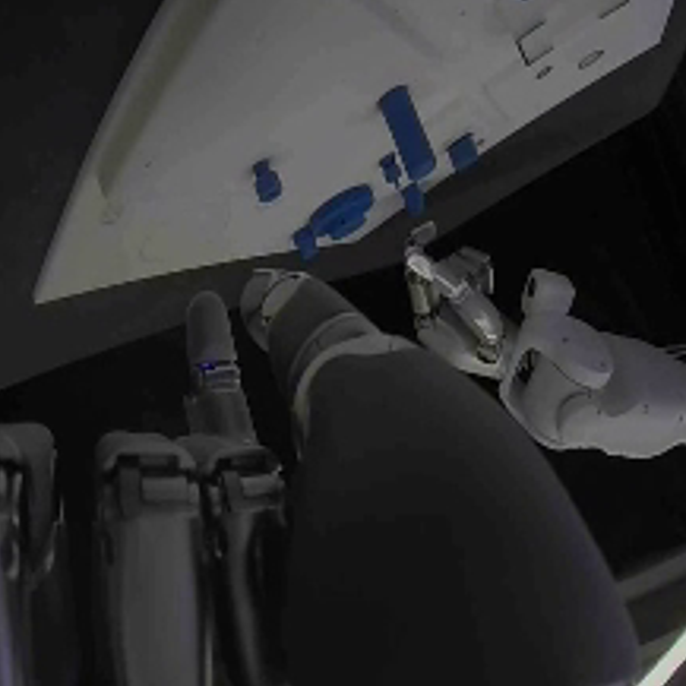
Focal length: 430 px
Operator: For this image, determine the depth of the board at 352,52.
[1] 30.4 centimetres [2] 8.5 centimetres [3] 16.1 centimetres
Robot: [3] 16.1 centimetres
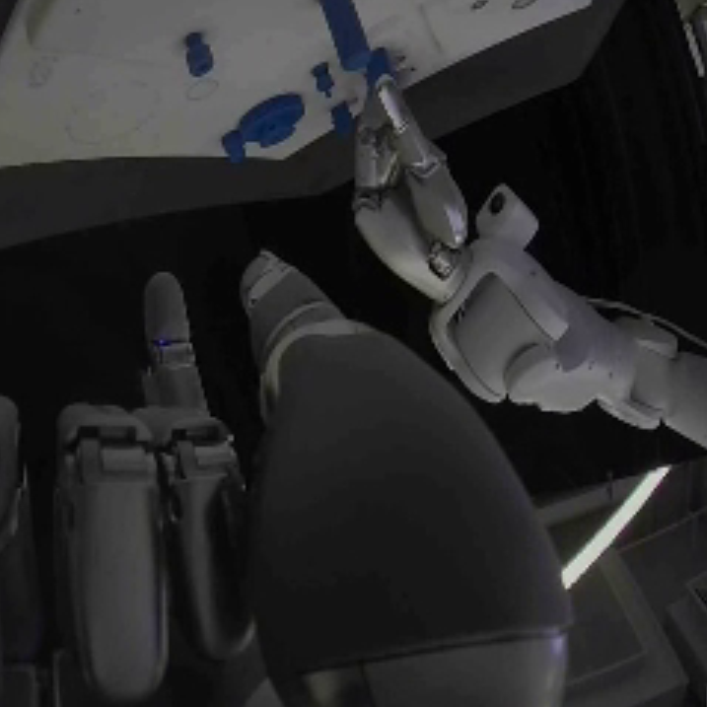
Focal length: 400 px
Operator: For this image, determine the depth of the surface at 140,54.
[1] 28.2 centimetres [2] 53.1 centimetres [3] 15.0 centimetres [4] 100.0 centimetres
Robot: [3] 15.0 centimetres
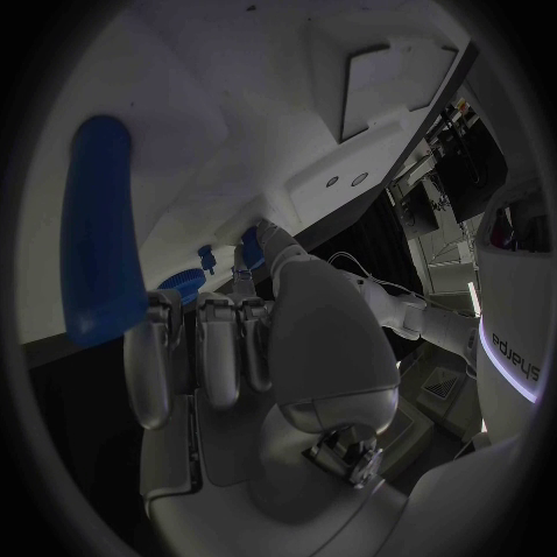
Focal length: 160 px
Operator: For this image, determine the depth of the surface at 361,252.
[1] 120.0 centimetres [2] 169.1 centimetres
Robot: [1] 120.0 centimetres
